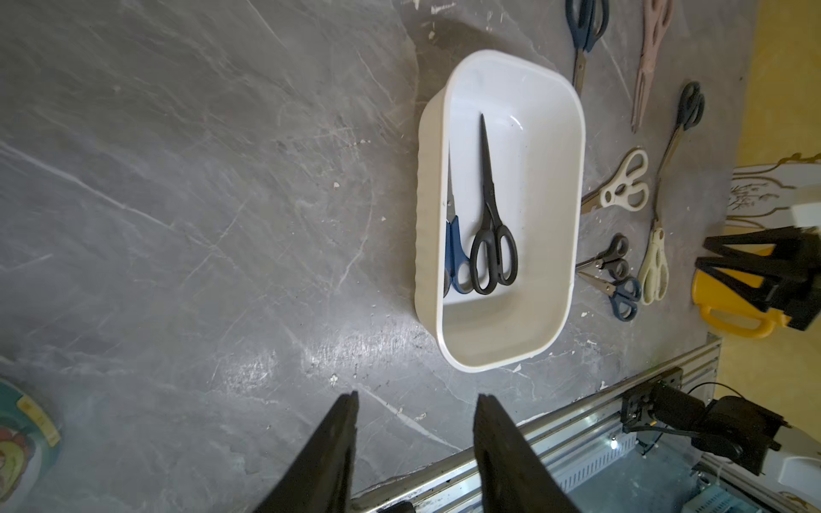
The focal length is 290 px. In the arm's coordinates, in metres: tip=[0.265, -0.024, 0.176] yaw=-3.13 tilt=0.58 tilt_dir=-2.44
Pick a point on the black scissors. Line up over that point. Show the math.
Black scissors: pixel (491, 232)
Where the gripper would land: (323, 291)
Gap right in the image ≈ 0.171 m
Gap up in the image ≈ 0.042 m
Image right, in the arm's axes = (cos(yaw), sin(yaw)) = (cos(-3.13), sin(-3.13)) = (-1.000, -0.012)
Image up, in the arm's axes = (-sin(yaw), cos(yaw)) = (0.012, -1.000)
Move = gap right × image right + gap up × image up = 0.171 × (-1.000, -0.012) + 0.042 × (0.012, -1.000) = (-0.170, -0.044) m
New position = tip + move = (0.265, -0.024) + (-0.170, -0.044) = (0.095, -0.068) m
Distance to move = √((-0.170)² + (-0.044)²) = 0.176 m
Lined up to begin with (within 0.02 m)? 0.176 ≥ 0.02, so no
